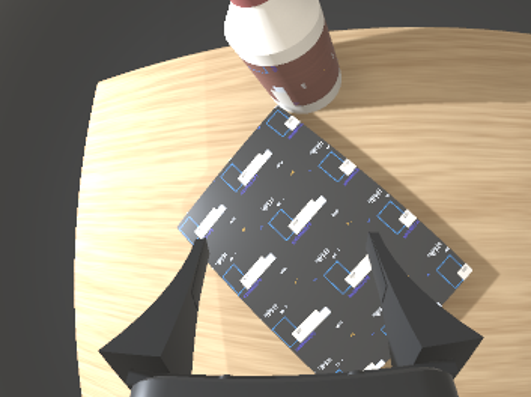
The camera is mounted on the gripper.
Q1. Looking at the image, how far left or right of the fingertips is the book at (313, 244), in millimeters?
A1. Right by 20 mm

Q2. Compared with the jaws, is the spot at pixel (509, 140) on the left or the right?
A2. Right

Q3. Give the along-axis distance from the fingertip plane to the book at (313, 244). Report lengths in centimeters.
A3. About 6.3 cm

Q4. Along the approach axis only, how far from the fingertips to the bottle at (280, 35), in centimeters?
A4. About 7.8 cm

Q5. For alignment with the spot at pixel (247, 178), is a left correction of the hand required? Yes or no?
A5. Yes

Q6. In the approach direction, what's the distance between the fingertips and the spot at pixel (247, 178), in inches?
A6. About 4.3 in

